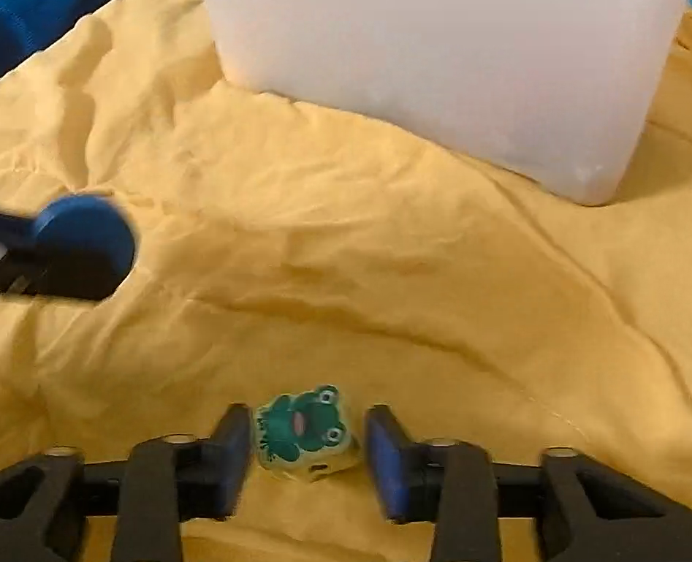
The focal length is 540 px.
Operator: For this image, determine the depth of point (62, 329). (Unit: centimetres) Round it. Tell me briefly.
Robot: The distance between the lens and point (62, 329) is 20 centimetres.
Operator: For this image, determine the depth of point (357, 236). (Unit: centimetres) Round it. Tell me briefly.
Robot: The distance between the lens and point (357, 236) is 23 centimetres.
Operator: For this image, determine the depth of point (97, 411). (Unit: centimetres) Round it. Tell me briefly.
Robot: The distance between the lens and point (97, 411) is 18 centimetres.
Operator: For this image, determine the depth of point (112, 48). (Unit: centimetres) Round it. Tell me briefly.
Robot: The distance between the lens and point (112, 48) is 33 centimetres.
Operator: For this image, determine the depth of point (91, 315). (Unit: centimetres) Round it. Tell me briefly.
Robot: The distance between the lens and point (91, 315) is 21 centimetres.
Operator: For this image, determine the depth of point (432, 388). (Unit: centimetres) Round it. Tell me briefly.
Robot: The distance between the lens and point (432, 388) is 18 centimetres.
